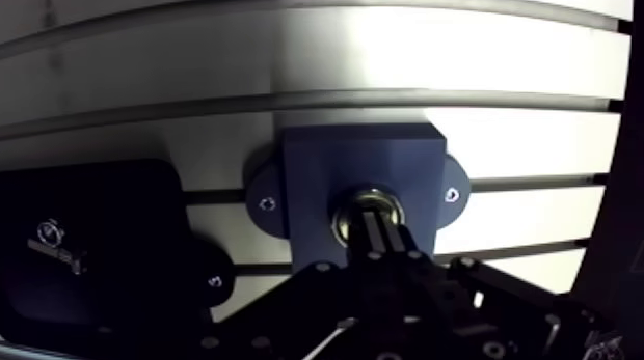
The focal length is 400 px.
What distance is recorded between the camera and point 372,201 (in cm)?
17.9

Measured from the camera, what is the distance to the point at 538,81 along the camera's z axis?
0.19 m

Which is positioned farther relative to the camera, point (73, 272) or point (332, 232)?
point (73, 272)

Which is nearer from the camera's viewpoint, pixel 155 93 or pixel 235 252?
pixel 155 93

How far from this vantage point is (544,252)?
24.0 cm

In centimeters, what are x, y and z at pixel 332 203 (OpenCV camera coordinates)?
(0.5, 1.1, 18.4)

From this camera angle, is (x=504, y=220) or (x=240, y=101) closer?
(x=240, y=101)

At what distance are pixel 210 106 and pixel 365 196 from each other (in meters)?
0.09

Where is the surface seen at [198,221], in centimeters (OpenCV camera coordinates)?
(-6.9, 2.3, 21.7)

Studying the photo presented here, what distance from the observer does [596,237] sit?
24.1cm

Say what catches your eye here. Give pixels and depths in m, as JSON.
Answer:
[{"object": "bearing", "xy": [368, 211], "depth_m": 0.178}, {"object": "housing", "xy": [314, 172], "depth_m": 0.179}]

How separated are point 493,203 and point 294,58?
5.52 inches

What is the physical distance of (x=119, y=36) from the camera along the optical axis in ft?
0.56

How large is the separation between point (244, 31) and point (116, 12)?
0.226ft

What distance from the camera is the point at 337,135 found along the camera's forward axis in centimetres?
18.1

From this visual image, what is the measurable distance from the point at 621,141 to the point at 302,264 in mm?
216

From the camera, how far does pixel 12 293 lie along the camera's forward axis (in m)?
0.22

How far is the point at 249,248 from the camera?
0.23m
